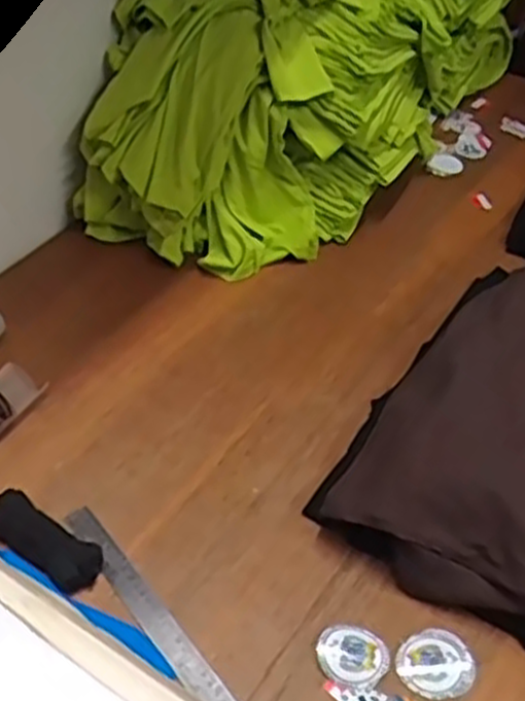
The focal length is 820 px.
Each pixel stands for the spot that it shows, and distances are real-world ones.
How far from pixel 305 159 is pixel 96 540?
62.2cm

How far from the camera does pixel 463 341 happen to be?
95.2 cm

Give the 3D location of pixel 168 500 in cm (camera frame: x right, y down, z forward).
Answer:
(-9.9, 15.8, 86.9)

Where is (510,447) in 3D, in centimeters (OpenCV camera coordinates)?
(25.3, 9.9, 84.4)

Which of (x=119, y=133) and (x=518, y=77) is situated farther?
(x=518, y=77)

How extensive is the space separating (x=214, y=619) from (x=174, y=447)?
0.207 metres

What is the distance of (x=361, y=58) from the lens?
106.2 cm

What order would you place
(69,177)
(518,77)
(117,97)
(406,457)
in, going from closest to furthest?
(406,457), (117,97), (69,177), (518,77)

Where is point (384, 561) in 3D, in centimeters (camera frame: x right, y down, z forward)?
(12.0, 20.8, 81.7)

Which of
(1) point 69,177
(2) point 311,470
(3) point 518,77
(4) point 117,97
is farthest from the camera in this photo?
(3) point 518,77

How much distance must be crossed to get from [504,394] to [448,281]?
0.883 ft

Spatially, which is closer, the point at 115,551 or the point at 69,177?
the point at 115,551

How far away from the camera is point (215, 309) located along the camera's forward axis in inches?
42.35

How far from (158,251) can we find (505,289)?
474 mm

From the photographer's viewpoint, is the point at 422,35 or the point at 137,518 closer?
the point at 137,518

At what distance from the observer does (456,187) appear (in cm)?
133.1

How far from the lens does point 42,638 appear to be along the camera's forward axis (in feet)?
1.894

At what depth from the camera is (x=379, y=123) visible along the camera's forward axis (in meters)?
1.131

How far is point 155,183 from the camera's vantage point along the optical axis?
107.8 cm

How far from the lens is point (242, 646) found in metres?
0.763

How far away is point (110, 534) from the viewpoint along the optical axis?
2.742 feet

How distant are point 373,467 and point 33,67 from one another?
0.727 meters

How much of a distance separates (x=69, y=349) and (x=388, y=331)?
1.368 feet
